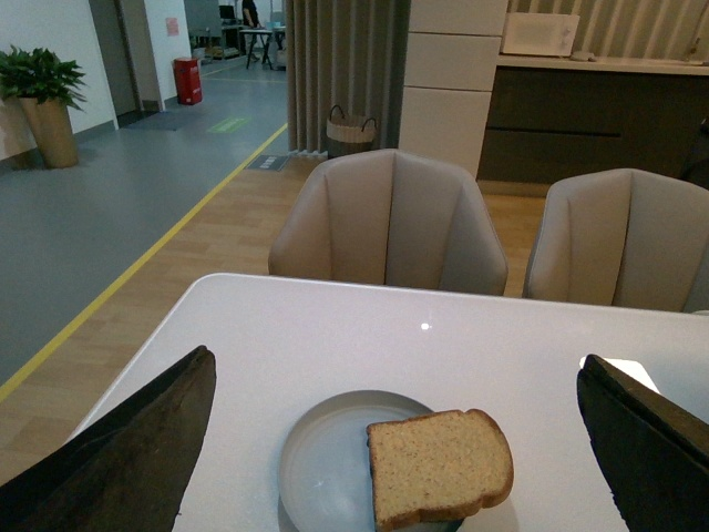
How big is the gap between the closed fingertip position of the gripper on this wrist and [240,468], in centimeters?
42.2

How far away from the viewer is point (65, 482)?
0.061 metres

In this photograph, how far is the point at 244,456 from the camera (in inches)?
18.61

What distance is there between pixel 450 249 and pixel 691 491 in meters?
0.827

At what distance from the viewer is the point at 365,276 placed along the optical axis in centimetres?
94.2

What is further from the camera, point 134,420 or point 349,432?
point 349,432

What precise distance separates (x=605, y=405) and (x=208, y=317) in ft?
2.255

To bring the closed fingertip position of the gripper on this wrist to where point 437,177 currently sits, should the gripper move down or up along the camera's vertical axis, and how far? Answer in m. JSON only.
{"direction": "up", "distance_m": 0.209}

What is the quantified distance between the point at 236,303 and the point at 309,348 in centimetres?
18.1

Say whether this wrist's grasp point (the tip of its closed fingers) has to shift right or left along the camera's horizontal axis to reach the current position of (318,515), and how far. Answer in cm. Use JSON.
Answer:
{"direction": "left", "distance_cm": 4.2}

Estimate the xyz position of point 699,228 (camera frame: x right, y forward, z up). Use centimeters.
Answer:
(65.7, 83.1, 8.2)

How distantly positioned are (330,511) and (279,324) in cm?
33.4

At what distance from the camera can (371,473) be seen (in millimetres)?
443

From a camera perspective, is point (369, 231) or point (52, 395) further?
point (52, 395)

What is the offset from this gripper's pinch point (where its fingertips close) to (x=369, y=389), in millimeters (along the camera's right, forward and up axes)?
(11, 463, -128)

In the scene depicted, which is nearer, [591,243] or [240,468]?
[240,468]

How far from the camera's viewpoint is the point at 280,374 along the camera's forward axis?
23.29 inches

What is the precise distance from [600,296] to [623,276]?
0.058 m

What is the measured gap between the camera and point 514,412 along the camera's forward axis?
53.3 cm

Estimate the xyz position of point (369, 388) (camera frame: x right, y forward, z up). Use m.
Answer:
(0.020, 0.567, -0.149)

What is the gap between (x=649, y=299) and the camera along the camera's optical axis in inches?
34.35

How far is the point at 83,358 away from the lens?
1571 millimetres

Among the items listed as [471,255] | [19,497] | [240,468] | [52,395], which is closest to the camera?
[19,497]

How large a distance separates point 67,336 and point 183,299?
4.052ft

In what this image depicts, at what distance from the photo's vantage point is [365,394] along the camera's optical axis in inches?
21.04

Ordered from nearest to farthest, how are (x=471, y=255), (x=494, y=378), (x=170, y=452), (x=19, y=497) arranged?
(x=19, y=497), (x=170, y=452), (x=494, y=378), (x=471, y=255)

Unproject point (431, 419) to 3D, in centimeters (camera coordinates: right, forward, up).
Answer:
(8.5, 48.1, -16.0)
